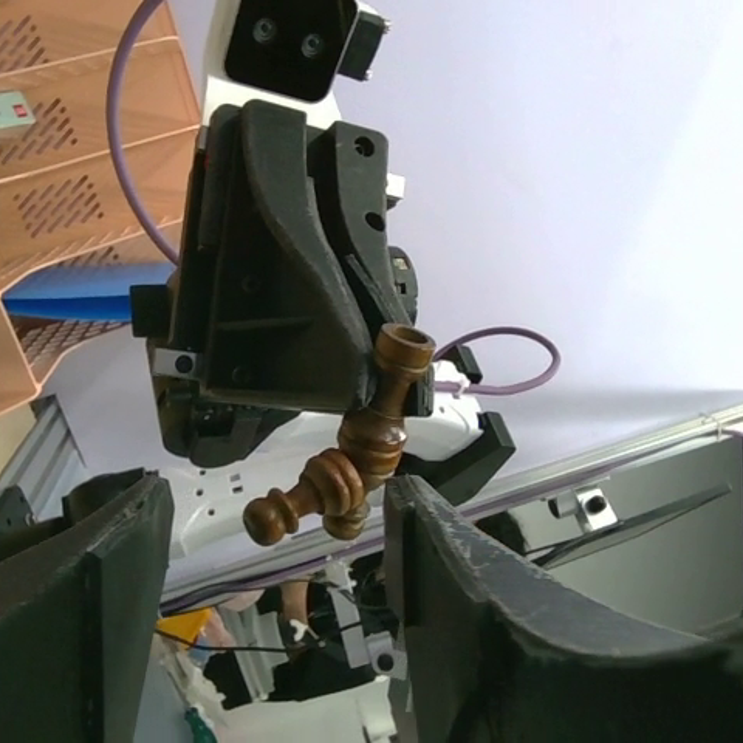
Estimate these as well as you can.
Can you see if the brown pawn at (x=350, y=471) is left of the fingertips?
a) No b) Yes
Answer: a
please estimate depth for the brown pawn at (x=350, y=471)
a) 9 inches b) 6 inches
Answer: b
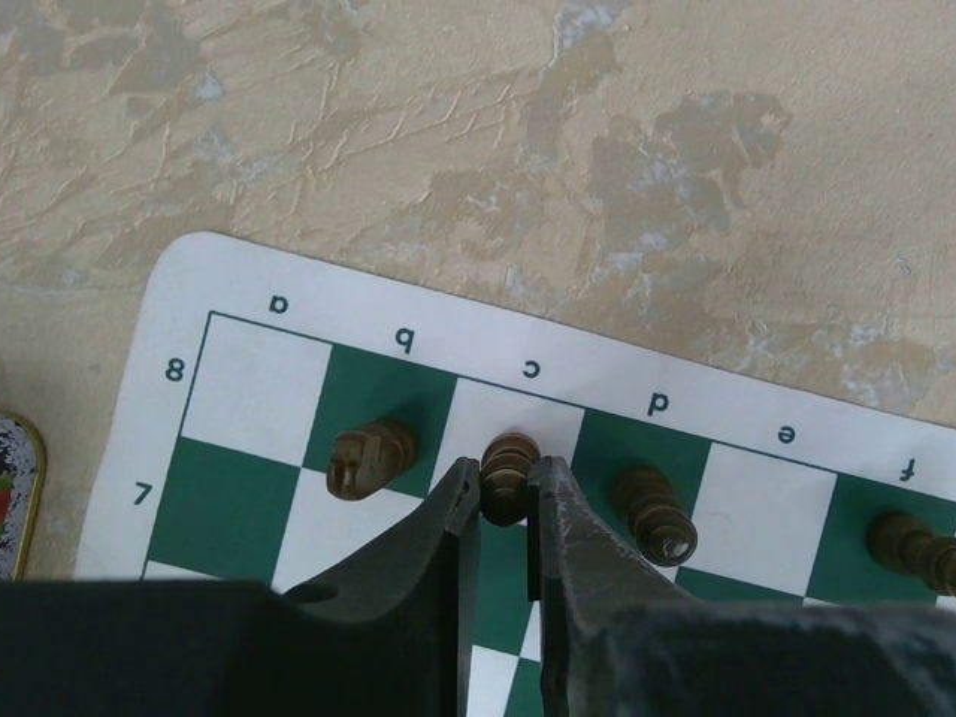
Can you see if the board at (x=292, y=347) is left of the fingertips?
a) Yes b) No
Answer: a
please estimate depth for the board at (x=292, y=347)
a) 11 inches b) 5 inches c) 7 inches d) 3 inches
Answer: c
